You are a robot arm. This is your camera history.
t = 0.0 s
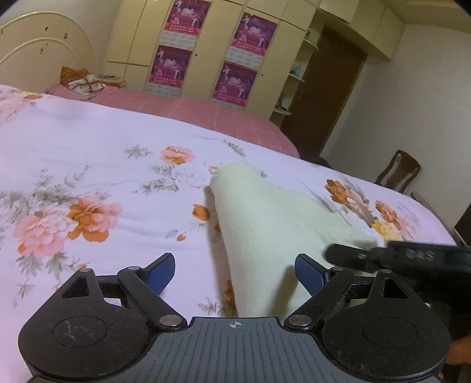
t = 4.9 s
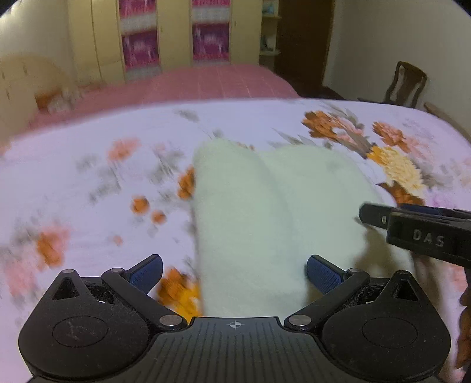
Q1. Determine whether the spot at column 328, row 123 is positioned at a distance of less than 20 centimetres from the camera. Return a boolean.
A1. False

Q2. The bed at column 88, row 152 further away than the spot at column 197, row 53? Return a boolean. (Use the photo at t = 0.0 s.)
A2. False

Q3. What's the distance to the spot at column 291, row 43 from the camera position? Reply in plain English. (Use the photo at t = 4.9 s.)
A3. From the lens, the spot at column 291, row 43 is about 221.0 centimetres away.

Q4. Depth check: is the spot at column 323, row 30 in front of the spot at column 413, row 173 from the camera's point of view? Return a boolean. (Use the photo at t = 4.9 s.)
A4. False

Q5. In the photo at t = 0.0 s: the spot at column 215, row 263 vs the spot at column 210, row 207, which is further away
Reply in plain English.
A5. As for the spot at column 215, row 263 and the spot at column 210, row 207, the farther away is the spot at column 210, row 207.

